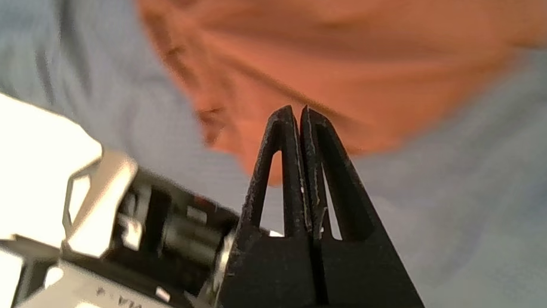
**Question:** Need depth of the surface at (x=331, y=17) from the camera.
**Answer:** The camera is 9.0 in from the surface at (x=331, y=17).

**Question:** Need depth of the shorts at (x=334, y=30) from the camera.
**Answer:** The camera is 9.1 in from the shorts at (x=334, y=30).

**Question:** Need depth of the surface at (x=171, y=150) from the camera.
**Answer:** The camera is 14.1 in from the surface at (x=171, y=150).

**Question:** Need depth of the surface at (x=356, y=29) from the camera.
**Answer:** The camera is 8.9 in from the surface at (x=356, y=29).

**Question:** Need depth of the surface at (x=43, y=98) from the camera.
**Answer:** The camera is 14.7 in from the surface at (x=43, y=98).

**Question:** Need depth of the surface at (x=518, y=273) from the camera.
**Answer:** The camera is 12.1 in from the surface at (x=518, y=273).

